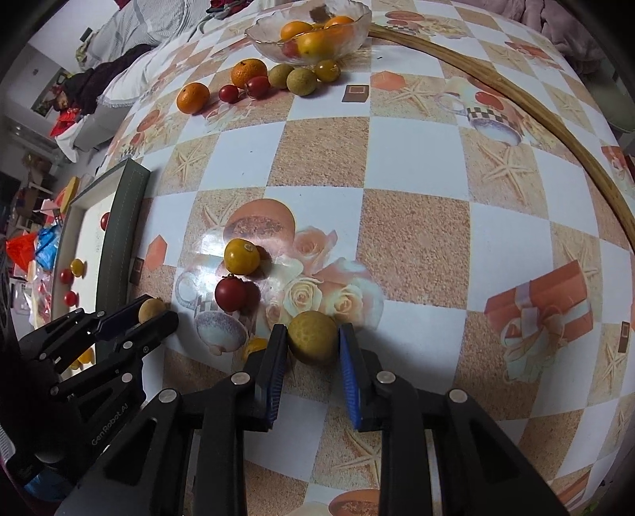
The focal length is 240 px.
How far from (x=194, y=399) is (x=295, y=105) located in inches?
8.33

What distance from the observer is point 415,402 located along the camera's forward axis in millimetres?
65

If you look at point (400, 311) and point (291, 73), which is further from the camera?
point (291, 73)

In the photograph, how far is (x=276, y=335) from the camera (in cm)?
11.0

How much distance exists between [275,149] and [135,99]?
1.510 feet

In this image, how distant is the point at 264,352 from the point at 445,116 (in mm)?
194

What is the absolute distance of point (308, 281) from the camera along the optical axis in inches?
5.50

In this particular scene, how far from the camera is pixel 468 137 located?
4.95 inches

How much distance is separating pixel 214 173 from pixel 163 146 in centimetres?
11.7

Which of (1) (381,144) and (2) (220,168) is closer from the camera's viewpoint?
(1) (381,144)

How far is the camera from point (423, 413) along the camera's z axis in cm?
6.5

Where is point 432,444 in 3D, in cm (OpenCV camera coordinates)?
(7.1, 10.2, 10.4)

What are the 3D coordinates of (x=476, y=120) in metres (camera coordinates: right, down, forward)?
(0.124, -0.113, 0.126)

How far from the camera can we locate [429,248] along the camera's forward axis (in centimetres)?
12.4

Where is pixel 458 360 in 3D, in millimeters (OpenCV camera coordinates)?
(79, 48, 108)

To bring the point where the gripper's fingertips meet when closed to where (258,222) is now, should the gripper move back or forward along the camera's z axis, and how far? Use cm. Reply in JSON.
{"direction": "forward", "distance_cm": 2.7}

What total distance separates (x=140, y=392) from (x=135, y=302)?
3.25 inches

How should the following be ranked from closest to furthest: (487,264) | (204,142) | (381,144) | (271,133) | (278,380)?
(278,380)
(487,264)
(381,144)
(271,133)
(204,142)

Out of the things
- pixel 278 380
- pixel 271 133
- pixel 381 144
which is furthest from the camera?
pixel 271 133

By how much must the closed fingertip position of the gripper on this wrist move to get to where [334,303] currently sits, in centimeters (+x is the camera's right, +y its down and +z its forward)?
(1.2, -1.8, 0.4)

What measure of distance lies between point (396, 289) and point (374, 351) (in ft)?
0.116

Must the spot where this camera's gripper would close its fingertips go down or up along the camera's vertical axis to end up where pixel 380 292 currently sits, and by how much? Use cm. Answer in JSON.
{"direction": "up", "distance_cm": 2.5}

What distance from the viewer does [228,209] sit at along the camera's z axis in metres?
0.166

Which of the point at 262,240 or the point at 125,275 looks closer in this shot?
the point at 262,240

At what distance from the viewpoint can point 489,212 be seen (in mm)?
116

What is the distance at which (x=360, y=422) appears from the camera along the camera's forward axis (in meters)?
0.066

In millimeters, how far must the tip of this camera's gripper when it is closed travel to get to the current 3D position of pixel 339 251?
50
